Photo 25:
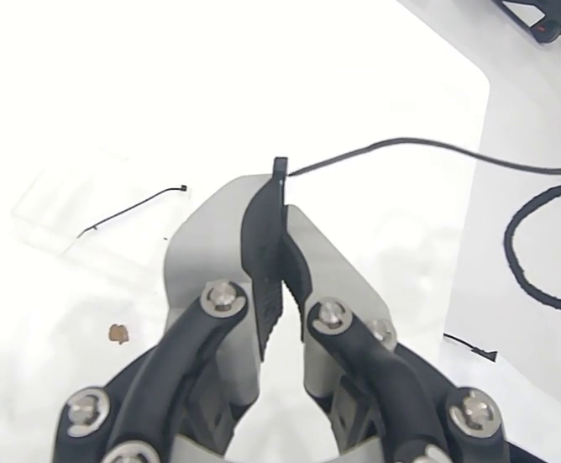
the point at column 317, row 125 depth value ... 0.406 meters
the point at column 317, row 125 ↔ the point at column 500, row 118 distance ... 1.752 meters
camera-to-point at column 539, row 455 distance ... 0.688 meters
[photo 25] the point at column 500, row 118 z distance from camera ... 1.803 meters
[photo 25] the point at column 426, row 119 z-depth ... 0.485 meters
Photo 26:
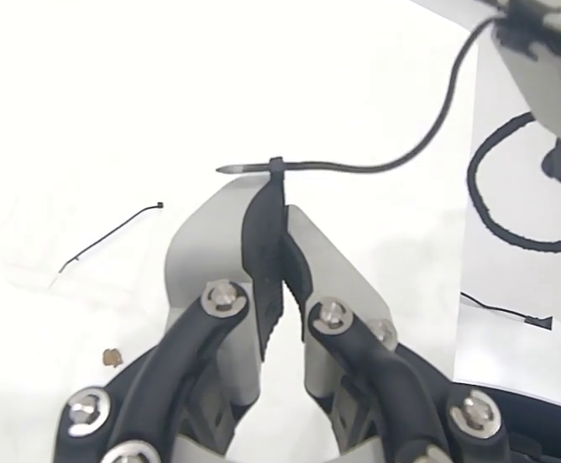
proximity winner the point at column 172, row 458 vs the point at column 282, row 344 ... the point at column 172, row 458
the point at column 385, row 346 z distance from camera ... 0.086 meters
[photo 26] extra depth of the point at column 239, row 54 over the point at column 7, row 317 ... 0.157 meters
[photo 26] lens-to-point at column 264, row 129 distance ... 0.382 meters
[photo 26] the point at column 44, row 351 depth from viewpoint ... 0.258 meters
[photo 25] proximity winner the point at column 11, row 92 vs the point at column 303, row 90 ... the point at column 11, row 92
